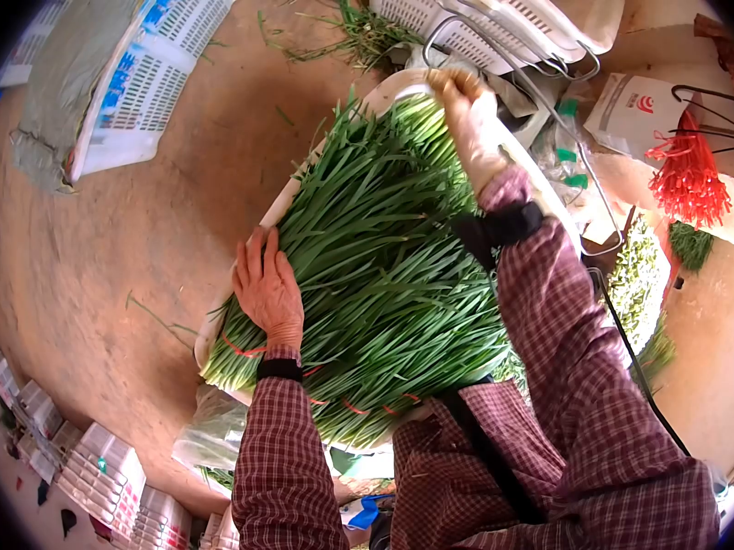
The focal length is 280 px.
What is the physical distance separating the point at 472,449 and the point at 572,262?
13.27 inches

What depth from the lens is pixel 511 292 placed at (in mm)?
256

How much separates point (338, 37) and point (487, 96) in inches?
23.12

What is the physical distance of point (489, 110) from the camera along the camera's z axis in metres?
0.241

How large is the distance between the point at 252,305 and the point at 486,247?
0.305 m

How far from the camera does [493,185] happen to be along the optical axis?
23.8 centimetres

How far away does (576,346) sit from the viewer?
0.205 meters

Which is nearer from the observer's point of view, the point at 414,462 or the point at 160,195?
the point at 414,462

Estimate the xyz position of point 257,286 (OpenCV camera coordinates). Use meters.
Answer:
(-0.144, 0.015, 0.350)

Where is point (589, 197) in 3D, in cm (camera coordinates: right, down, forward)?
(67.5, -24.0, 63.5)

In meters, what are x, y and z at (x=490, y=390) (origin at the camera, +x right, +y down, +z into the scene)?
(0.245, 0.231, 0.490)

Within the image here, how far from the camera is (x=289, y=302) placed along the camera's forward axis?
36.4cm

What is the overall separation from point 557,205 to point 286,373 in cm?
49.8

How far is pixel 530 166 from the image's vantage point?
37.1cm

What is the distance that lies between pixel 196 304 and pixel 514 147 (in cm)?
95.0

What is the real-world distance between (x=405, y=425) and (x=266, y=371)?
33.9 centimetres

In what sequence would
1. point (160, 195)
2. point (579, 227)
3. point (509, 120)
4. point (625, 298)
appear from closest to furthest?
point (625, 298) < point (509, 120) < point (160, 195) < point (579, 227)

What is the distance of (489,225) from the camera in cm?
27.2

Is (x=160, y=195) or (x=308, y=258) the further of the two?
(x=160, y=195)

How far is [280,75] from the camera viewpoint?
586mm

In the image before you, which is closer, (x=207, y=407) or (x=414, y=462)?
(x=414, y=462)

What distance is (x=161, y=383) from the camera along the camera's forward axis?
93.4 centimetres

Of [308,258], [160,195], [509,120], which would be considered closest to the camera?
[308,258]
